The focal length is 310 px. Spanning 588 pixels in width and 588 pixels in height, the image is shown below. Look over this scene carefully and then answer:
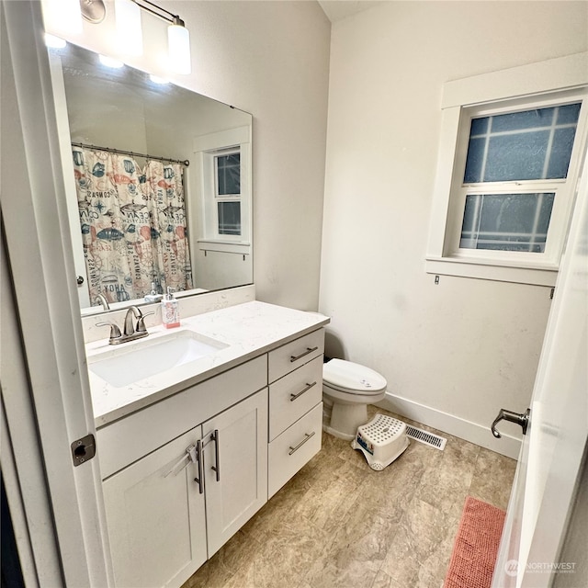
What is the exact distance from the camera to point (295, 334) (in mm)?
1315

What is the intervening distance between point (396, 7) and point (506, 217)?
4.55 ft

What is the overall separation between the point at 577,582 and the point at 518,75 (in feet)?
6.79

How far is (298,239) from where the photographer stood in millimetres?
2145

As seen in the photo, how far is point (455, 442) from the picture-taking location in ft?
6.46

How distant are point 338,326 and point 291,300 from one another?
19.2 inches

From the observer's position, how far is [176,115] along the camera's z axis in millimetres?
1345

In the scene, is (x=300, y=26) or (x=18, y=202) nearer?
(x=18, y=202)

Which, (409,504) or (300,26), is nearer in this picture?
(409,504)

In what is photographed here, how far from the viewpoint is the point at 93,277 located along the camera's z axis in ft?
3.85

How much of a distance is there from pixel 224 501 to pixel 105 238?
3.52ft

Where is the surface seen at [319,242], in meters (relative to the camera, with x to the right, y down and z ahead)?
(0.19, -0.39, 2.37)

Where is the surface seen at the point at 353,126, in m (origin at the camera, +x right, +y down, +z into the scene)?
(0.40, -1.14, 2.12)

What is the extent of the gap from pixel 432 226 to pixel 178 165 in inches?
57.3

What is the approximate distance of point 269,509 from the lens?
1.47 metres

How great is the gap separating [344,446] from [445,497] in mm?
578

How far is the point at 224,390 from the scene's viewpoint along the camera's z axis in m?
1.05

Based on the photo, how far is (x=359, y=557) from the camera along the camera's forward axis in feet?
4.18

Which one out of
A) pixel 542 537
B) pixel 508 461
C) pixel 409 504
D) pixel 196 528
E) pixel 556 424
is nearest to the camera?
pixel 542 537

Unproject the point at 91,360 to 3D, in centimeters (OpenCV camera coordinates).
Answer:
(-67, 22, 104)

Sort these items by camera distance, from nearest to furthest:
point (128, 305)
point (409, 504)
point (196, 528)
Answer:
1. point (196, 528)
2. point (128, 305)
3. point (409, 504)

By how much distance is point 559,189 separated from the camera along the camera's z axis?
1601 mm
